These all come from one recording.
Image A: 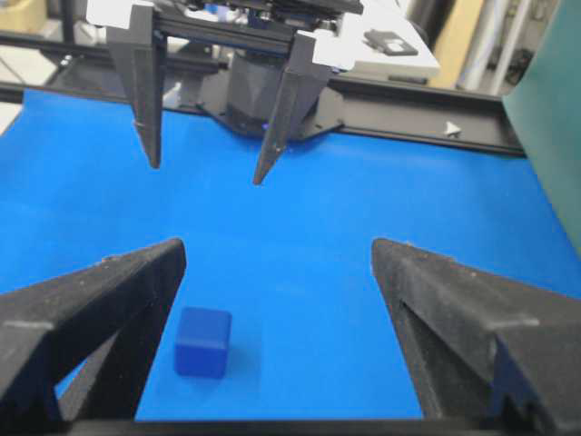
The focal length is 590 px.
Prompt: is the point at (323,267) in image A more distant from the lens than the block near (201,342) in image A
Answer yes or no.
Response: yes

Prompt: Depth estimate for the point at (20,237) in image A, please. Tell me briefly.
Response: 54.9 centimeters, roughly.

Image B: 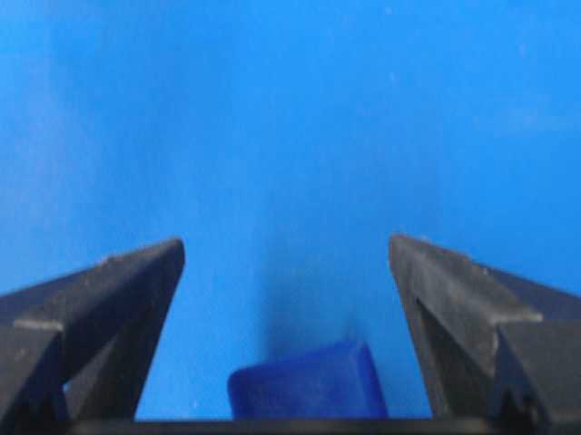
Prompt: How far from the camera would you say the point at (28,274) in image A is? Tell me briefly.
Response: Close to 51.5 centimeters.

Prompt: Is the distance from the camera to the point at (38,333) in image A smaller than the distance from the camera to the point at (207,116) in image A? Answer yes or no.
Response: yes

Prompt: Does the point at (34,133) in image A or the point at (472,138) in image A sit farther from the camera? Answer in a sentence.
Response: It's the point at (472,138) in image A.

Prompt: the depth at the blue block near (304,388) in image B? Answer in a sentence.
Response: The depth is 15.5 centimeters.

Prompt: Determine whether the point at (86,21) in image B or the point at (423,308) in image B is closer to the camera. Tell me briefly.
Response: The point at (423,308) in image B, I think.

